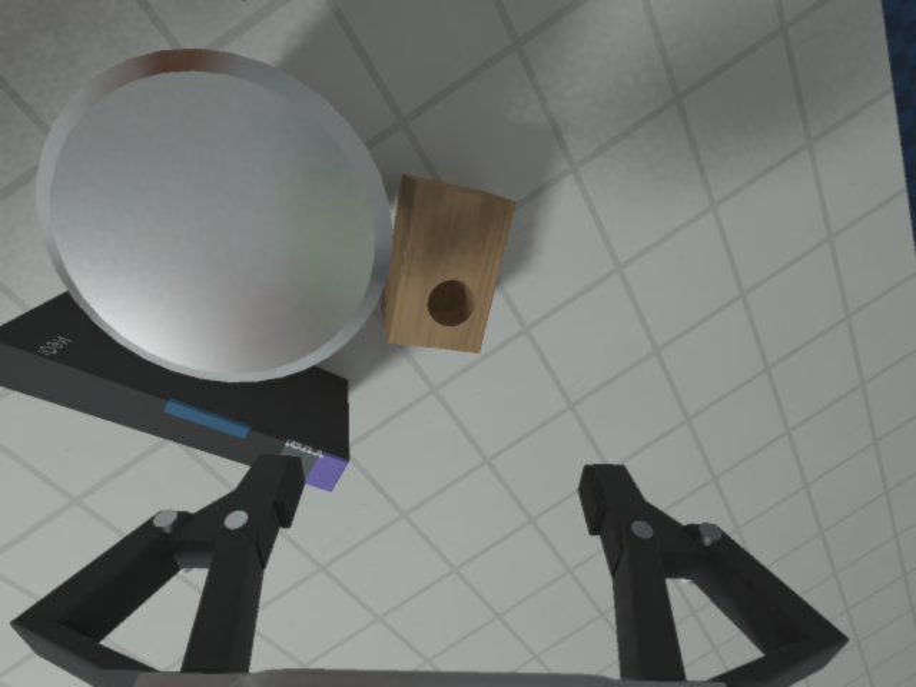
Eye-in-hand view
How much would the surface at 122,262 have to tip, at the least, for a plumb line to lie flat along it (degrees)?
90
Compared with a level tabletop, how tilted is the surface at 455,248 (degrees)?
0
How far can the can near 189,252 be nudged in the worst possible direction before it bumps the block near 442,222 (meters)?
0.013
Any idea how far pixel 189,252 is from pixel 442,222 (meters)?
0.099
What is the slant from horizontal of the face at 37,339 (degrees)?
90
